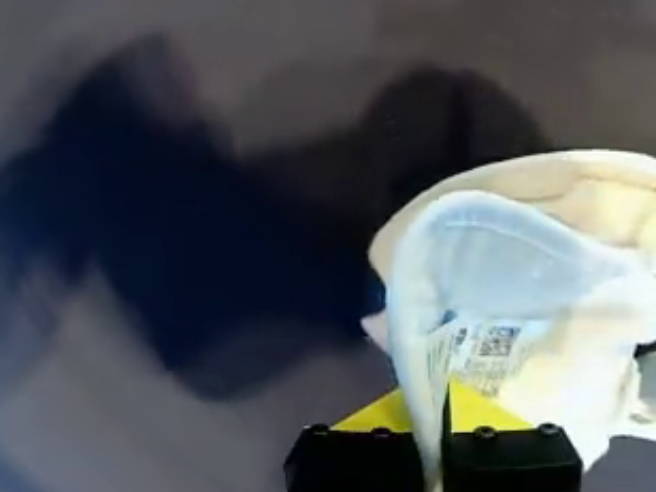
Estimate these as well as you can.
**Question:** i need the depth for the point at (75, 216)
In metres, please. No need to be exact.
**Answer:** 0.22 metres

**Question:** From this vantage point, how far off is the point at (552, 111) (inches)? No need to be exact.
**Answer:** 7 inches

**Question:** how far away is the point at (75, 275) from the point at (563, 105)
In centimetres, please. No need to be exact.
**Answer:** 27 centimetres

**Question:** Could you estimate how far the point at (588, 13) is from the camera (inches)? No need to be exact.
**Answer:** 6 inches

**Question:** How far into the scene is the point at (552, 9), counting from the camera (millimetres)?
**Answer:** 162 millimetres

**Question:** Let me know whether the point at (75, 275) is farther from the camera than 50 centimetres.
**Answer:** No

